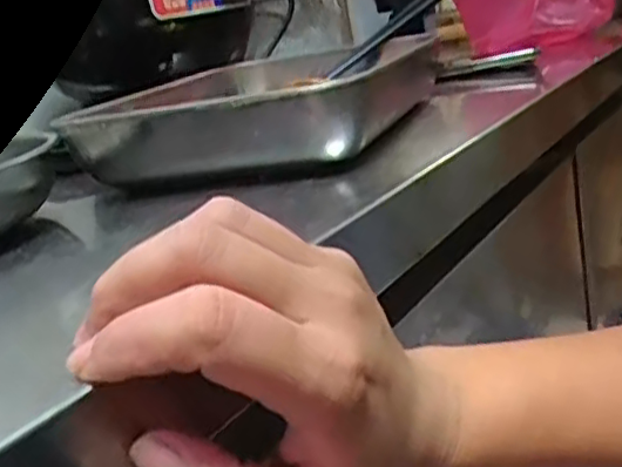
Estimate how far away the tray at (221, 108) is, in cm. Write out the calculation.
Endpoints: (59, 135), (436, 76)
Real span ≈ 26.8 cm
Span in pixels = √((436 − 59)² + (135 − 76)²) = 382 px
Focal length ≈ 710 px
Distance from the camera = focal length × real span / span in pixels = 710 × 26.8 / 382 = 49.8 cm
